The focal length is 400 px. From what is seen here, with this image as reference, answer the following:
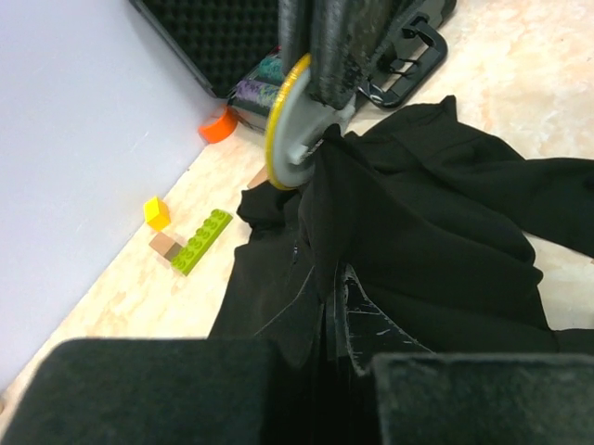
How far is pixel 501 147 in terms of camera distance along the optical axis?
363 mm

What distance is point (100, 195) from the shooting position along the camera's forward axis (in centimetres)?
61.1

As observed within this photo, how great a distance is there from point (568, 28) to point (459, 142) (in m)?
0.25

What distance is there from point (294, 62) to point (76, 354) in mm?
85

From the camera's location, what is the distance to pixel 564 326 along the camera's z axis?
0.27 metres

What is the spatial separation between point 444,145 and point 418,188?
0.160 feet

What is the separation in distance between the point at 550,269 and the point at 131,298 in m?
0.49

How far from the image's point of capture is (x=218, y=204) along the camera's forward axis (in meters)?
0.58

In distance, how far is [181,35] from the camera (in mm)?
603

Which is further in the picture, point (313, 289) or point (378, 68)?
point (378, 68)

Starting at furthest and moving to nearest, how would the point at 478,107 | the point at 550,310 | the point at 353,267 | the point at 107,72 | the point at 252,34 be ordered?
the point at 252,34 > the point at 107,72 > the point at 478,107 > the point at 550,310 > the point at 353,267

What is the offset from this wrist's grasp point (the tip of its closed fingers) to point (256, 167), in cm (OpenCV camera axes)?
(-7.1, -10.0, 44.4)

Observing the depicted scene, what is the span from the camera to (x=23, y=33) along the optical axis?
51.8cm

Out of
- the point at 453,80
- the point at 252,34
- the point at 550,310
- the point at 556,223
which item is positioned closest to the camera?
the point at 550,310

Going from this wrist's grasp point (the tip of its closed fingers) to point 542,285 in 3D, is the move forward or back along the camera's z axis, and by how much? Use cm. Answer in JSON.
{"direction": "forward", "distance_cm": 14.2}

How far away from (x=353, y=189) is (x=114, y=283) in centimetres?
54.4

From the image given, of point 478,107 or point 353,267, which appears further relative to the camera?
point 478,107

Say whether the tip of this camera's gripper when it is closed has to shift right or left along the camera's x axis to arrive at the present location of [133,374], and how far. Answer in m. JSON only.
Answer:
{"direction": "left", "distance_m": 0.027}

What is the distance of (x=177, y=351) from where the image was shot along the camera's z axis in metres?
0.04

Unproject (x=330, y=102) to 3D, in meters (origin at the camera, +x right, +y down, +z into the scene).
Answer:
(0.009, -0.031, 0.104)

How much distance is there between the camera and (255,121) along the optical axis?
2.008ft

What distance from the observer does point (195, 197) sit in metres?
0.62

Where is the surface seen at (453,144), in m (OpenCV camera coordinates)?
(0.143, -0.072, 0.355)

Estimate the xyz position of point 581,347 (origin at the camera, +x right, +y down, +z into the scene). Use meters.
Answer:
(0.181, 0.080, 0.237)

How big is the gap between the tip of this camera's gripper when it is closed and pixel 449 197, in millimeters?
219

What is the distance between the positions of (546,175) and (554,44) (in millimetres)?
225

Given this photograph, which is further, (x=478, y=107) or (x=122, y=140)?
(x=122, y=140)
